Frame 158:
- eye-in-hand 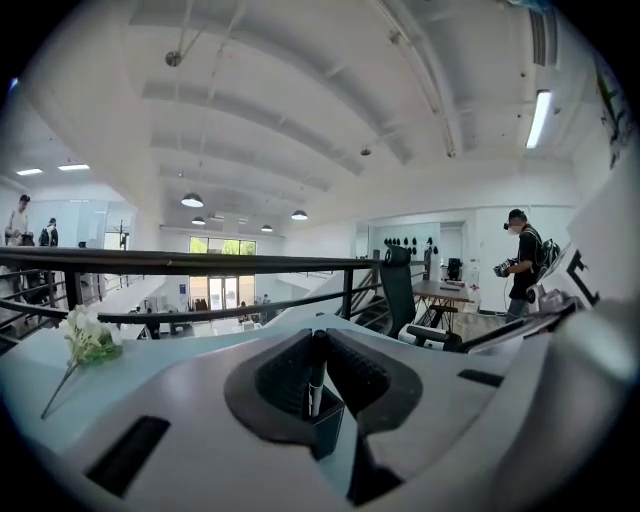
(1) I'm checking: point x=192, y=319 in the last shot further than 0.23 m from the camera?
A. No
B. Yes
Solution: B.
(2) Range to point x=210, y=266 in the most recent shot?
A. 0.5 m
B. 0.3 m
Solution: A.
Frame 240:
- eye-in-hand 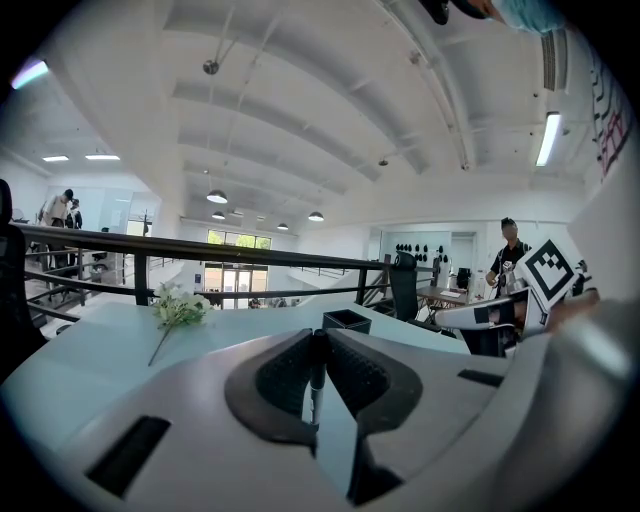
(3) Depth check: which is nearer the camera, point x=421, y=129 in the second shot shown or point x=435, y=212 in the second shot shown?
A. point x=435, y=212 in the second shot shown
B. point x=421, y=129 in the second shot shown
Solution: B.
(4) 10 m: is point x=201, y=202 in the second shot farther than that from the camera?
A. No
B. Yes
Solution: A.
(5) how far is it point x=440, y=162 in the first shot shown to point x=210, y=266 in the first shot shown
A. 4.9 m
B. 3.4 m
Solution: A.
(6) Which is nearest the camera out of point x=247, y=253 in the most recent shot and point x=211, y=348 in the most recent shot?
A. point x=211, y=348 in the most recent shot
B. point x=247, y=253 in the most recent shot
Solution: A.
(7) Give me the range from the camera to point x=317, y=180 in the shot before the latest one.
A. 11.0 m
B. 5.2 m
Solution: B.
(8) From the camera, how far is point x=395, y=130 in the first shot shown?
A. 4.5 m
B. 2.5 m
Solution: B.
